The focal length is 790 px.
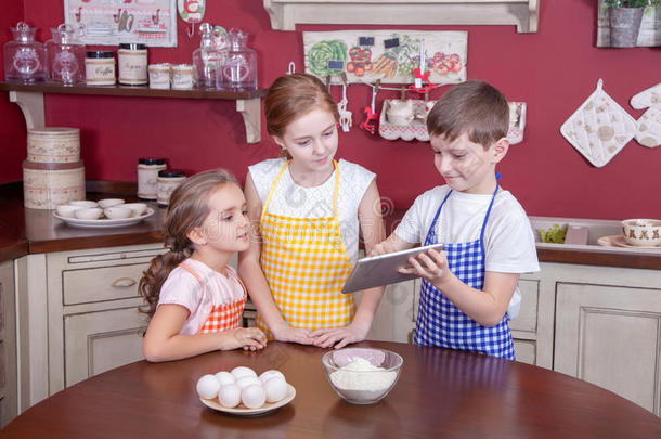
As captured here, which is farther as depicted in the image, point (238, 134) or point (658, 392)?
point (238, 134)

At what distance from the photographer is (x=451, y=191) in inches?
72.2

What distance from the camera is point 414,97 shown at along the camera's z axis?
9.29 ft

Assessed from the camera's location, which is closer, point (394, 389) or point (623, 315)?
point (394, 389)

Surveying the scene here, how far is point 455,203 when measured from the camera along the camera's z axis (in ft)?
5.89

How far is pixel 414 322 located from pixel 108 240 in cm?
100

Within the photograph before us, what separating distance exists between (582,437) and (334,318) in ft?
2.73

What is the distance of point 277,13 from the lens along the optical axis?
283 cm

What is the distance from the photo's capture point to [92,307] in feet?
8.24

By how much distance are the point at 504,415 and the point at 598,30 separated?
1741 mm

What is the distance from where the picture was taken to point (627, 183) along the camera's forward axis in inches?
107

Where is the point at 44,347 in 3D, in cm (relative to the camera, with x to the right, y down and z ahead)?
(-89, 40, 245)

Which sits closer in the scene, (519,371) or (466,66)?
(519,371)

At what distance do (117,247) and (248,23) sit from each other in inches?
39.8

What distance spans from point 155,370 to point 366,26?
5.64ft

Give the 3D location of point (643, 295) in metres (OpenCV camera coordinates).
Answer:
(0.92, 0.22, 2.31)

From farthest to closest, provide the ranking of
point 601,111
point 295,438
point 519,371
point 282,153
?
point 601,111
point 282,153
point 519,371
point 295,438

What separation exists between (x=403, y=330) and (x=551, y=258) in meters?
0.52

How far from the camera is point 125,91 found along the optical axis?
2871mm

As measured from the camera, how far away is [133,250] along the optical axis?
255 cm

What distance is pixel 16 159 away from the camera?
3219 millimetres

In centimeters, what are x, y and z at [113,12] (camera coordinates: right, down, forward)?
(-85, -81, 307)

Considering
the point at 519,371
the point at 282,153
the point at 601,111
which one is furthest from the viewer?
the point at 601,111
